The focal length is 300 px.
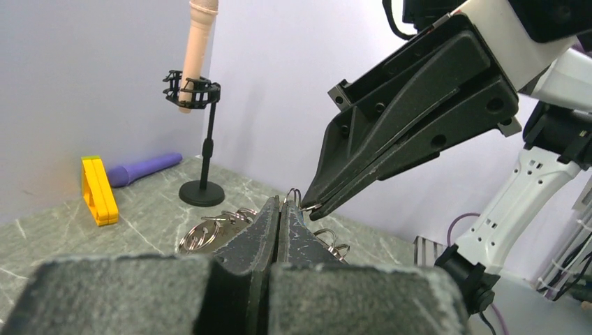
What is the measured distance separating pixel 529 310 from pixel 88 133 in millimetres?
993

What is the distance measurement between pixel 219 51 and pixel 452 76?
82.8cm

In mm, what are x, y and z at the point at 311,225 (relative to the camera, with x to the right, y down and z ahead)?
(41, 138, 751)

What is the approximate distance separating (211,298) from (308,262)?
0.039 metres

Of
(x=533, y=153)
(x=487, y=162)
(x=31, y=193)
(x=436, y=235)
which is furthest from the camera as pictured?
(x=436, y=235)

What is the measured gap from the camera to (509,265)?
29.32 inches

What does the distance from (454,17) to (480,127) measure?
5.9cm

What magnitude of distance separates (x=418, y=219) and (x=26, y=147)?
0.860 m

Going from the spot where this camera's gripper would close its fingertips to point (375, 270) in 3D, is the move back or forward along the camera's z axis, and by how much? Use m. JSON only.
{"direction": "back", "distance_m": 0.116}

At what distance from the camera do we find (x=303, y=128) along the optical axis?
84.1 centimetres

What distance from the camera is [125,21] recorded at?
60.6 centimetres

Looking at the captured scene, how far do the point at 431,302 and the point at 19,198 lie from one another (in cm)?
72.2

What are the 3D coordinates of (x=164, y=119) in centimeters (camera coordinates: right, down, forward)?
(-34.9, -13.3, 80.1)

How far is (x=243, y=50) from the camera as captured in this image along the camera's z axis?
840 millimetres

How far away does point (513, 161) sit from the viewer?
67.9 centimetres

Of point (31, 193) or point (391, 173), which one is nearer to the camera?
point (391, 173)

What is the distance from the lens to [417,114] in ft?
0.527

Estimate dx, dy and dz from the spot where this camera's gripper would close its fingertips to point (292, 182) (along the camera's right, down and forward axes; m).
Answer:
(-0.001, 0.022, 0.752)

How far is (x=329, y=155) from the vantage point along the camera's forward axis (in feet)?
0.634

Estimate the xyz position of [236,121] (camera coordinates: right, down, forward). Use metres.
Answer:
(-0.178, -0.146, 0.912)

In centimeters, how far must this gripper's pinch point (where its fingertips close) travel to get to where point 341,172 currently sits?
3.7

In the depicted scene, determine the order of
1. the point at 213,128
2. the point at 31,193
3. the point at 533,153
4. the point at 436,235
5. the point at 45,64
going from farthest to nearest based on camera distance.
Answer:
the point at 213,128 > the point at 436,235 > the point at 31,193 > the point at 45,64 > the point at 533,153

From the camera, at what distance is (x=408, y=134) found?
16.5cm

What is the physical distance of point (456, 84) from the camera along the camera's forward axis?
0.508 ft

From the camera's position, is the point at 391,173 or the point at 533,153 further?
the point at 533,153

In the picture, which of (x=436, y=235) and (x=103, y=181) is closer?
(x=103, y=181)

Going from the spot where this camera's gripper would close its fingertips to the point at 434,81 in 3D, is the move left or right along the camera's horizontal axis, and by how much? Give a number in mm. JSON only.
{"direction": "right", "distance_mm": 79}
